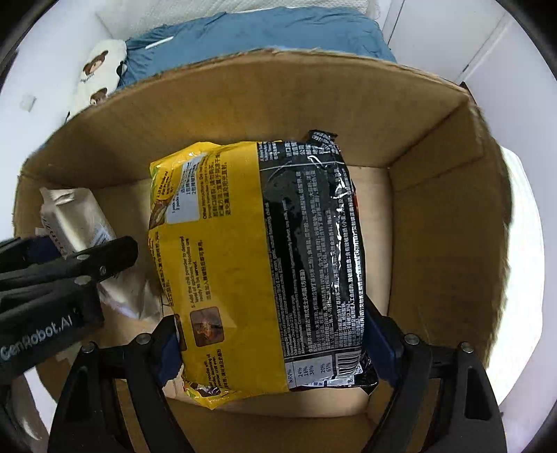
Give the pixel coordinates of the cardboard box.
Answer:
[435, 195]

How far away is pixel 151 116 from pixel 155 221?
49mm

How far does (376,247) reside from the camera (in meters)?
0.15

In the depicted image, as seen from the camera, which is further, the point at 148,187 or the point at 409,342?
the point at 148,187

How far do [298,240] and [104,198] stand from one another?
0.615 feet

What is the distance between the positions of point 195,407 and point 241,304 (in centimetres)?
18.0

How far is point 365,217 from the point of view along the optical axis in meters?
0.16

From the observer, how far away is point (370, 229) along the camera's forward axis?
0.16 metres

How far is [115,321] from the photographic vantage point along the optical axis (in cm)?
16.8

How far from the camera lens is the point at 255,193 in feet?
0.28

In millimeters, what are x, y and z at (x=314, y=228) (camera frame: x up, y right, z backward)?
(3, 15, -85)

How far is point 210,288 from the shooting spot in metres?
0.09

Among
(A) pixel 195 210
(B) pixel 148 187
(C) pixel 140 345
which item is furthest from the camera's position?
(B) pixel 148 187

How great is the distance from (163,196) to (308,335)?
0.09 metres

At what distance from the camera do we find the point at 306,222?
0.279 feet

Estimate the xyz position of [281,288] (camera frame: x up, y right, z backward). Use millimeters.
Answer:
(-21, 2, -86)

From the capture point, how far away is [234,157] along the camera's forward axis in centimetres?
8.8
